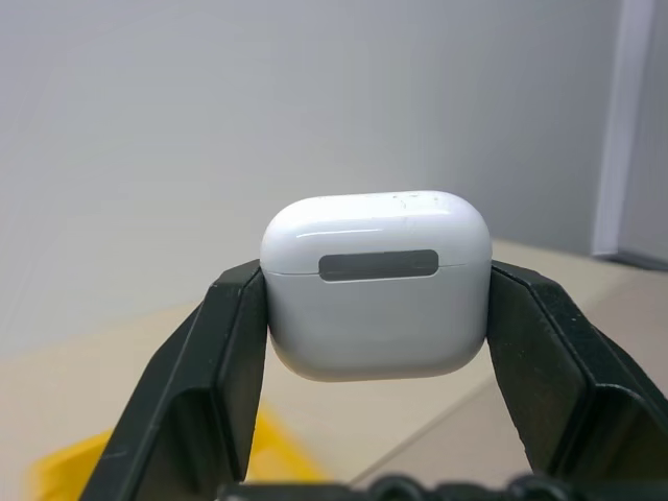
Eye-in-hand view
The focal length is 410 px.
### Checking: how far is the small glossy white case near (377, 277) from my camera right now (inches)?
The small glossy white case near (377, 277) sits about 3.3 in away.

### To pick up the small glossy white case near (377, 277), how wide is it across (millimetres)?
Something like 47 mm.

